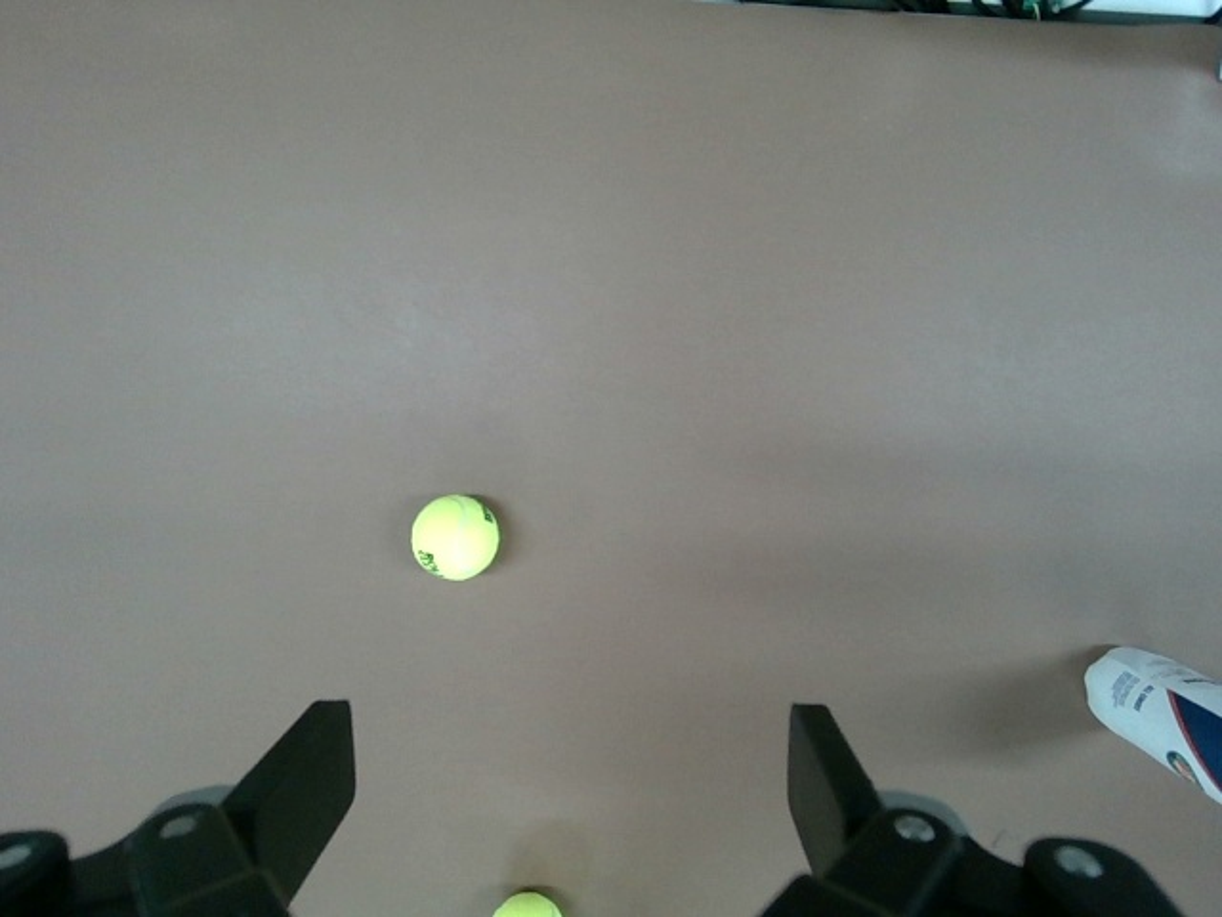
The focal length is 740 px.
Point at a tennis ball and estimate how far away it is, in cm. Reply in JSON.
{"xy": [455, 533], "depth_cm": 57.7}
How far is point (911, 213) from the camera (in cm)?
59.8
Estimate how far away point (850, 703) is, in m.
0.643
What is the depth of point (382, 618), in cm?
64.1
